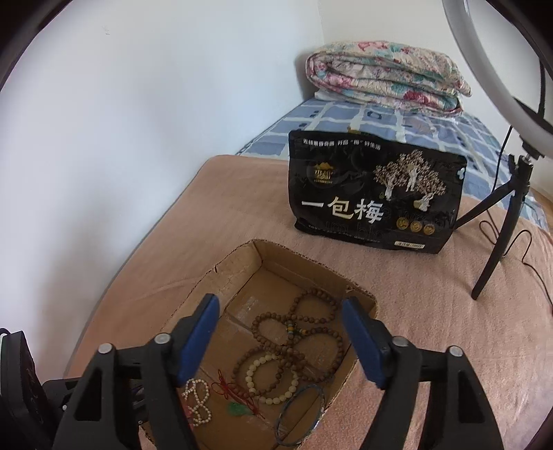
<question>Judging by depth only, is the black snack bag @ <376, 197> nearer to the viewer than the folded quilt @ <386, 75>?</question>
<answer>yes</answer>
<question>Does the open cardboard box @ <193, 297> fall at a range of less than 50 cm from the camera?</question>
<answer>yes</answer>
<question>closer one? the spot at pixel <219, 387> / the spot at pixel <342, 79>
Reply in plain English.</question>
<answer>Comparing the spot at pixel <219, 387> with the spot at pixel <342, 79>, the nearer to the camera is the spot at pixel <219, 387>.</answer>
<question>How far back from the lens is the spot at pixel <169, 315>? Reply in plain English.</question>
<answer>The photo places the spot at pixel <169, 315> at a depth of 26.6 cm.</answer>
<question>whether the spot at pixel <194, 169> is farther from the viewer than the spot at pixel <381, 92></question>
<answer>no</answer>
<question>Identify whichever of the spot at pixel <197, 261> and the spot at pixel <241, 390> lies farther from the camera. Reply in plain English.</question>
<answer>From the camera's viewpoint, the farther of the spot at pixel <197, 261> and the spot at pixel <241, 390> is the spot at pixel <197, 261>.</answer>
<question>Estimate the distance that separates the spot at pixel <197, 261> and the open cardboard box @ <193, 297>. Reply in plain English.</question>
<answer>The estimated distance from the open cardboard box @ <193, 297> to the spot at pixel <197, 261> is 11.4 cm.</answer>
